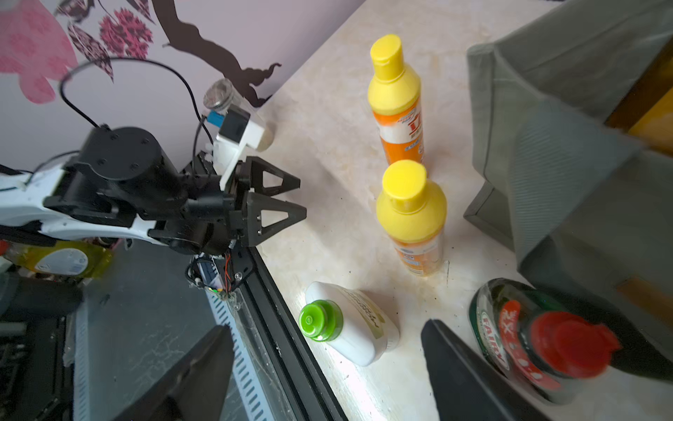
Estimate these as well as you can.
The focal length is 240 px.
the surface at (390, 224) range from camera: 18.4 centimetres
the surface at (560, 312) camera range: 13.8 centimetres
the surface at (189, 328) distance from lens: 47.6 centimetres
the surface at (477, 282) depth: 32.0 centimetres
